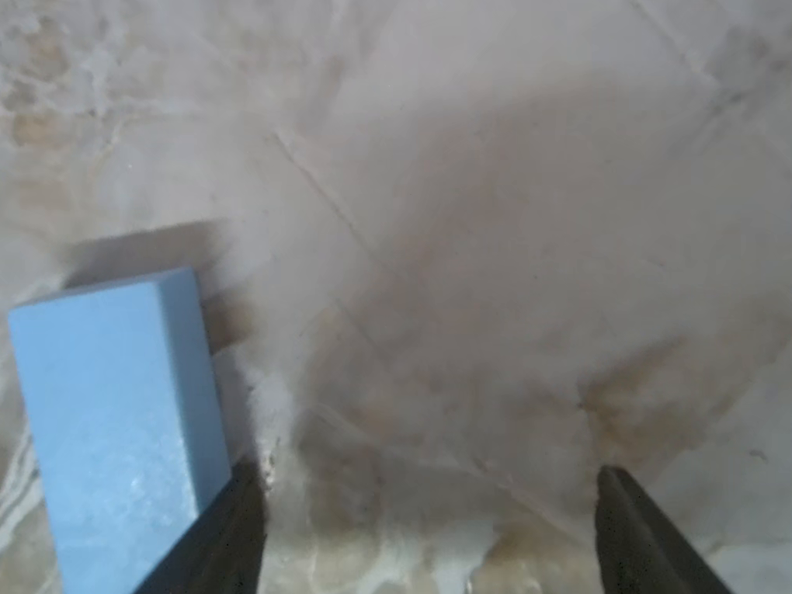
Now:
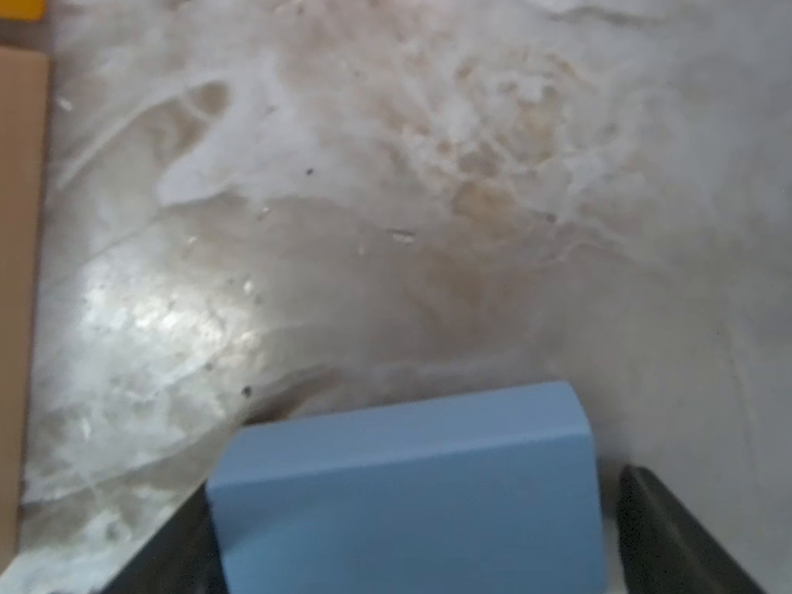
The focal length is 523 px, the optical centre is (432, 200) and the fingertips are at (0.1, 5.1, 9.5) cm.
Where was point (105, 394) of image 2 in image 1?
out of view
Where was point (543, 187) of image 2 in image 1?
[75, 92]
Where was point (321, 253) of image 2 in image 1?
out of view
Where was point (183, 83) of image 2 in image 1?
out of view
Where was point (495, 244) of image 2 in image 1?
[60, 154]
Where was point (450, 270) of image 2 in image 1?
[36, 190]
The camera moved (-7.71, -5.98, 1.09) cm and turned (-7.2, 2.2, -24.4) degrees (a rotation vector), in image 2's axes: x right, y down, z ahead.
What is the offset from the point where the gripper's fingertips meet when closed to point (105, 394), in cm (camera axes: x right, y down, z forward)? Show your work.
Match in image 1: out of view, so can't triangulate
Depth by eye ~ 9.4 cm
Right of the camera ~ -5.9 cm
Down from the camera ~ 3.3 cm
From the fingertips = (right, down, depth) - fingertips = (-5.9, 3.3, 9.4) - (0.1, 5.1, 9.5) = (-6.0, -1.8, -0.1) cm
Would closing now pinch that exact spot? no
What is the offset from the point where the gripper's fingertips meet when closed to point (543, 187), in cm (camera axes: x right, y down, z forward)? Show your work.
Match in image 1: (75, 92)
Lens distortion: small
With the camera's turn undone = (75, 92) rotated by (7.2, -2.2, 24.4) degrees = (123, -137)
Shift in x = 123 - 543 = -420 px
Pixels from centre = 123 - 432 = -309 px
Depth = (focal length * move right - pixels from centre * move ahead) / shift = (523 * (-7.71) - (-309) * 1.09) / (-420) = (-4032.33 - (-336.81)) / (-420) = -3695.52 / (-420) = 8.8 cm
Right of the camera = (x - centre x) * depth / focal length = (543 - 432) * 8.8 / 523 = 1.9 cm
Down from the camera = (y - centre y) * depth / focal length = (187 - 200) * 8.8 / 523 = -0.2 cm
From the fingertips = (right, down, depth) - fingertips = (1.9, -0.2, 8.8) - (0.1, 5.1, 9.5) = (1.8, -5.3, -0.7) cm
Would closing now pinch that exact spot? no
